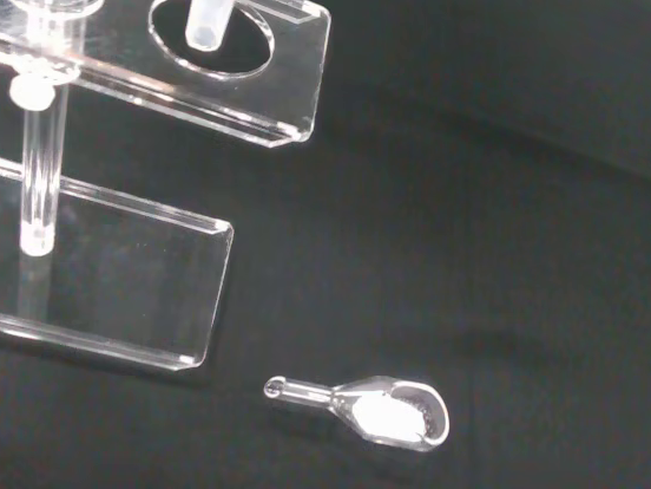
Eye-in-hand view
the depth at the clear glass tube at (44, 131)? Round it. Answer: ~0.30 m
